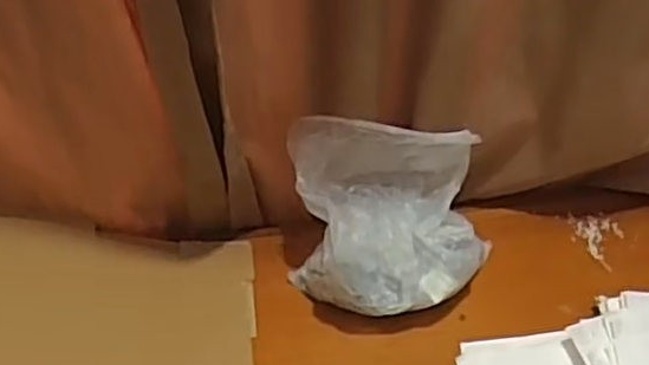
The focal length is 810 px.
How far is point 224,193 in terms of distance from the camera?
880mm

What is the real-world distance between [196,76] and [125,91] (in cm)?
8.0

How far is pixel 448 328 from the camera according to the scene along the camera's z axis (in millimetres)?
859

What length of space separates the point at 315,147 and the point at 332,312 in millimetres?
186

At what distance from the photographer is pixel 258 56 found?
2.645 feet

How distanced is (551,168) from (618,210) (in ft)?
0.448

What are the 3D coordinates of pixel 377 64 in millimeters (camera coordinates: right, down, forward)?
(53, -112, 796)

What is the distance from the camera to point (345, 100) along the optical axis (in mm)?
816

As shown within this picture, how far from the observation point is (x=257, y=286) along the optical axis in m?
0.899

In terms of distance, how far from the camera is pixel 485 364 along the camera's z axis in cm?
81.9

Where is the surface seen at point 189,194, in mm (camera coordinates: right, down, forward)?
(-146, 15, 898)

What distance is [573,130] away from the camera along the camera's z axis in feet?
2.834

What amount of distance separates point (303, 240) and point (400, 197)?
14.5 centimetres

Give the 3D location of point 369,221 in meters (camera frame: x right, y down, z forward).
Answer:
(0.048, 0.042, 0.841)

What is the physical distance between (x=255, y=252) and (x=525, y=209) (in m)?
0.335

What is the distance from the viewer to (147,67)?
0.749m

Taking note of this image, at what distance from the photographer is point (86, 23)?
27.68 inches
